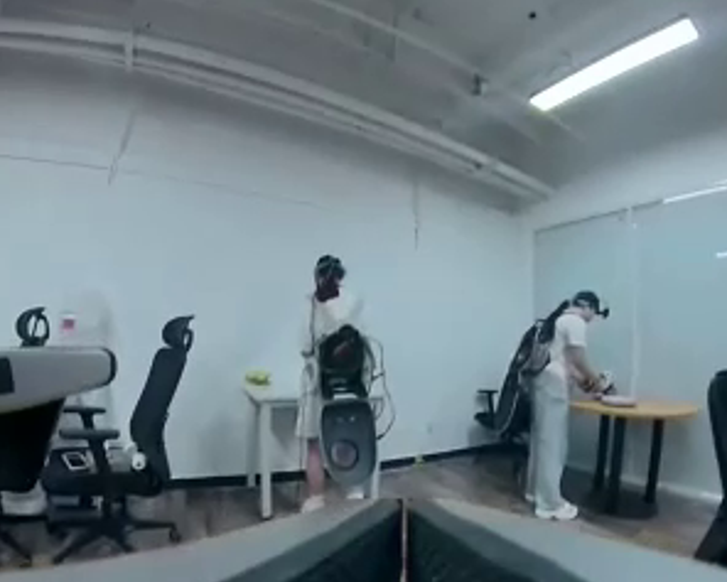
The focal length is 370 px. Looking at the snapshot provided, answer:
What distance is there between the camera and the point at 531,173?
3636 millimetres

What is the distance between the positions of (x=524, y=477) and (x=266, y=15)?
4086 millimetres

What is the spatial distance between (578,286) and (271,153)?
2840 millimetres

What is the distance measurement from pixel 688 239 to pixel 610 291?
2.530 ft

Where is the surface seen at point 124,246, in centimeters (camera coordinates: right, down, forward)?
(-157.3, -30.3, 224.8)

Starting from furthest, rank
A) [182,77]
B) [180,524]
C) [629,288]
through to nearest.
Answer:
[629,288] > [182,77] > [180,524]

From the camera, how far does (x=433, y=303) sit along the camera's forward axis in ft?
10.458

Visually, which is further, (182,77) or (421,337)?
(421,337)

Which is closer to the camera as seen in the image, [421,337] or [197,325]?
[197,325]

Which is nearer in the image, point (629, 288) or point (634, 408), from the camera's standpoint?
point (634, 408)

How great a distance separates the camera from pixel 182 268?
7.872 feet

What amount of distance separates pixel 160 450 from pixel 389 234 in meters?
2.277

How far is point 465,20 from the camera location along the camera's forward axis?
2.575 metres

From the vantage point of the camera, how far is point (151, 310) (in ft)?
7.485

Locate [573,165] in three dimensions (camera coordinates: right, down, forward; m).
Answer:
(2.007, -1.251, 3.174)

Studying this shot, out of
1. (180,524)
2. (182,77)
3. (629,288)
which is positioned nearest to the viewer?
(180,524)

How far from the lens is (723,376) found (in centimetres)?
81.0

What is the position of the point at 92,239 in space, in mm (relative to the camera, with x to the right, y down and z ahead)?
(-1764, -351, 2158)

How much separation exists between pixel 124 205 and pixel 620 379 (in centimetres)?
391.3

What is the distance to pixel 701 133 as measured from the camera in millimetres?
2071

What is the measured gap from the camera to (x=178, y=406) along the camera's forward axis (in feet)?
7.490

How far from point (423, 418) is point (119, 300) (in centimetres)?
248.6

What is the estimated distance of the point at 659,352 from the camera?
2280 millimetres
